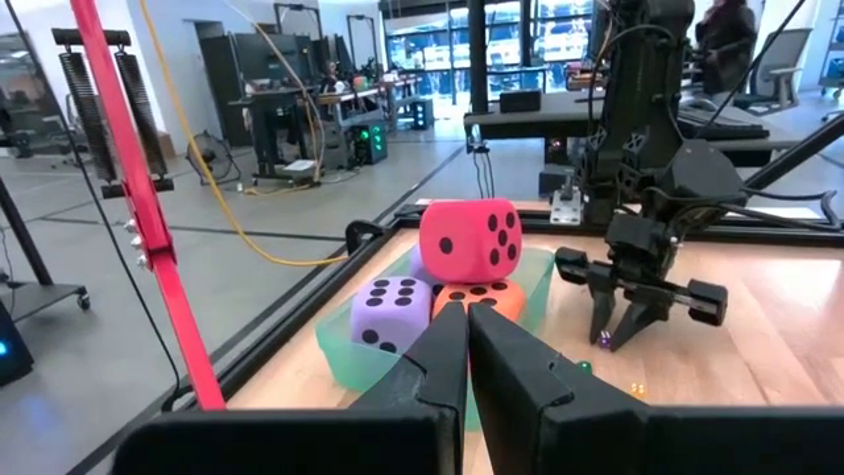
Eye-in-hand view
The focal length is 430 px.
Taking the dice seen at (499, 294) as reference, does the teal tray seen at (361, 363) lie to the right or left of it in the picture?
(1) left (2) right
1
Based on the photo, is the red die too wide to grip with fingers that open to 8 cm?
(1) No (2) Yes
2
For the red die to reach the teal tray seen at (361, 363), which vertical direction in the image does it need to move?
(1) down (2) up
1
